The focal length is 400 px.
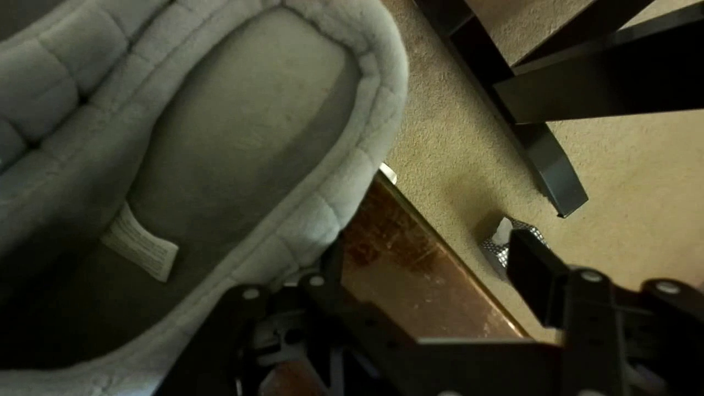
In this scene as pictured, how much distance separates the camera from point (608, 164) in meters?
1.00

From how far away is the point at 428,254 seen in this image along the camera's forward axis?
0.612ft

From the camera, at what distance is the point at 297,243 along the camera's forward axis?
0.402ft

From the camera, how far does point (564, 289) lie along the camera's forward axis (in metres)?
0.12

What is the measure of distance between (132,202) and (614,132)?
3.674ft

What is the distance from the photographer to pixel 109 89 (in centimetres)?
12.3

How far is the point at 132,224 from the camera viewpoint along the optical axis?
151 millimetres

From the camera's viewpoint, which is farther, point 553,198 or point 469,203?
point 469,203

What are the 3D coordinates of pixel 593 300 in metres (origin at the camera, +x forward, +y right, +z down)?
(0.106, 0.062, 0.026)

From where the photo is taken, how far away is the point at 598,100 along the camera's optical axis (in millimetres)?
573

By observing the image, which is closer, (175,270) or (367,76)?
(367,76)

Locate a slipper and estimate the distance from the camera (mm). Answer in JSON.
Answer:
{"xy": [324, 220], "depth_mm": 121}

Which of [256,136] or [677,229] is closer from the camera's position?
[256,136]

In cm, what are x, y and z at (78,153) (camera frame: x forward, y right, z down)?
(12.8, -8.8, -1.5)

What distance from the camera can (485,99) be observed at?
86.0 cm

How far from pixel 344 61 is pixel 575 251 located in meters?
1.08

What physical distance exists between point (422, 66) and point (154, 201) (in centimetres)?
84.4

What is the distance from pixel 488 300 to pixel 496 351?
0.348 feet
